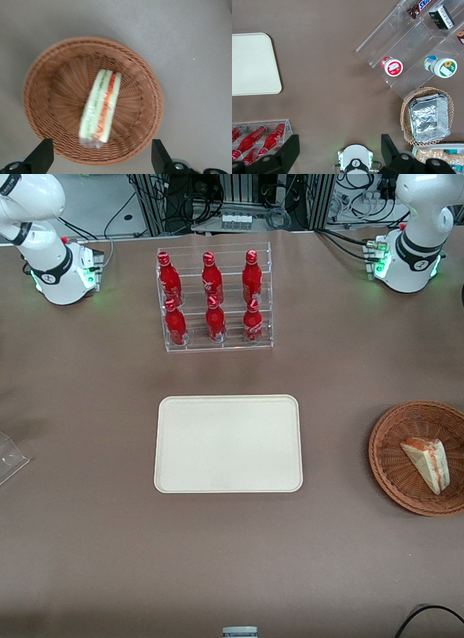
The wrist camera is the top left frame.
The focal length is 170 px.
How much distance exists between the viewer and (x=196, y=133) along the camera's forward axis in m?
0.413

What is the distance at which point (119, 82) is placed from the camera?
1.129ft

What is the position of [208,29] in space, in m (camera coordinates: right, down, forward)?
(0.188, -0.117, 0.338)

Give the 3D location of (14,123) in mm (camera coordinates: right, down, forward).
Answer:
(-269, 98, 441)

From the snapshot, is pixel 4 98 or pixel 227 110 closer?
pixel 227 110

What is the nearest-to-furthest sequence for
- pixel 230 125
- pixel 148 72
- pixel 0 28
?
pixel 148 72 < pixel 0 28 < pixel 230 125

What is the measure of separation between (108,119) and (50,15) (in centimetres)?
24.9

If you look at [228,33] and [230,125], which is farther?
[230,125]

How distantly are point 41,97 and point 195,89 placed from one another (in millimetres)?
349

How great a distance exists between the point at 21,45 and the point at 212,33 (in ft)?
1.353

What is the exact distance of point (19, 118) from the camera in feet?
1.425

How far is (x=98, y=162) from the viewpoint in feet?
1.289

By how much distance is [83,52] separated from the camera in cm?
34.9

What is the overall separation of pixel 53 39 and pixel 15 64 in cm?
11.3

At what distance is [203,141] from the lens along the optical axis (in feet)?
1.369

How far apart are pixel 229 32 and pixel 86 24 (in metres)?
0.293

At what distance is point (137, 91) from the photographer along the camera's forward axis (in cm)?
37.6

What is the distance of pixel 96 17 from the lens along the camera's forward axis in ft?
1.134

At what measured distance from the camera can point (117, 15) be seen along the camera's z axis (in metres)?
0.342

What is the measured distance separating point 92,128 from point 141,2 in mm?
258

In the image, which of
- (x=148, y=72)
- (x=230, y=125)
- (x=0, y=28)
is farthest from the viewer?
(x=230, y=125)

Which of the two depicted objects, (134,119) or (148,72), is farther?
(134,119)

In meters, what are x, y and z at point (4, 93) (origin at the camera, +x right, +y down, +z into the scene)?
(-0.279, 0.017, 0.415)
